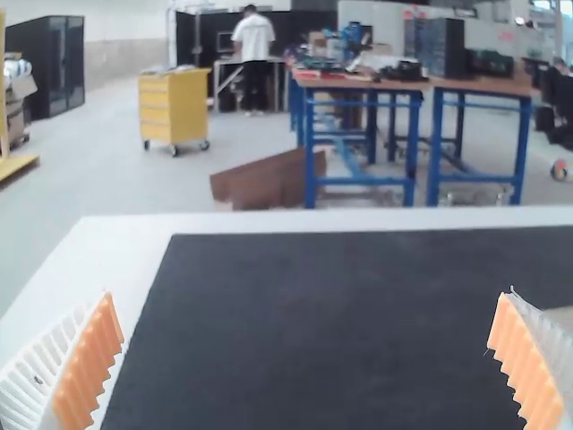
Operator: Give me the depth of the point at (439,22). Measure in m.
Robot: Approximately 3.03 m.
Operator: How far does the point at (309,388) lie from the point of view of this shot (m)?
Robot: Approximately 0.55 m.
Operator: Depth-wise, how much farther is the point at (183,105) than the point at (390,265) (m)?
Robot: Approximately 4.20 m.
